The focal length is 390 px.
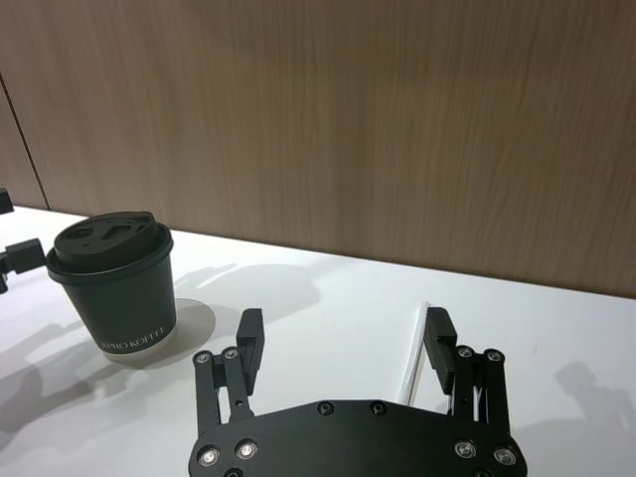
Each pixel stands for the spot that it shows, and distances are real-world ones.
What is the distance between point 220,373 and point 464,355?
3.58 inches

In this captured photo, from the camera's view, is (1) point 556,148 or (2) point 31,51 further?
(2) point 31,51

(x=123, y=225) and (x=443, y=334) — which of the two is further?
(x=123, y=225)

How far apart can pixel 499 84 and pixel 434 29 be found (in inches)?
2.92

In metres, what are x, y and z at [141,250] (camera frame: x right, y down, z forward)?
(-0.129, 0.010, 0.285)

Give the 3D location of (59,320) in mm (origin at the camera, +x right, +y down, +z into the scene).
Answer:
(-250, 80, 375)

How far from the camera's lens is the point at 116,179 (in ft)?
1.852

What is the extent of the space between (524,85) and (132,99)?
0.442 metres

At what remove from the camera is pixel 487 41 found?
32.8 centimetres

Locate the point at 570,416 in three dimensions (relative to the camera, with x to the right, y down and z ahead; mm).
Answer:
(171, 121, 262)

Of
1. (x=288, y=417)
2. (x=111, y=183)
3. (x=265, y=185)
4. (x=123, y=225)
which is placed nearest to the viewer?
(x=288, y=417)

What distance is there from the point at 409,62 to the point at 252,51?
0.165 metres

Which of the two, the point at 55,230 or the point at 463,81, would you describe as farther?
the point at 55,230

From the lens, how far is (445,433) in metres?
0.104

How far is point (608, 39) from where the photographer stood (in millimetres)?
295

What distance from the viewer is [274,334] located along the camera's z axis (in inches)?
13.68

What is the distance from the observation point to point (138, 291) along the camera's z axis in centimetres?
28.9

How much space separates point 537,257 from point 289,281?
0.253m

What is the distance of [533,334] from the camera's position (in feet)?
1.101

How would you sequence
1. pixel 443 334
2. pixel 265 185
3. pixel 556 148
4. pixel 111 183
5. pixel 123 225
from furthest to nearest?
pixel 111 183, pixel 265 185, pixel 556 148, pixel 123 225, pixel 443 334

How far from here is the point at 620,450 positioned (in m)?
0.240

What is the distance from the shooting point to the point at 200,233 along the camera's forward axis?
54.3 cm

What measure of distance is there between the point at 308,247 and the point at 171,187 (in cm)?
20.9
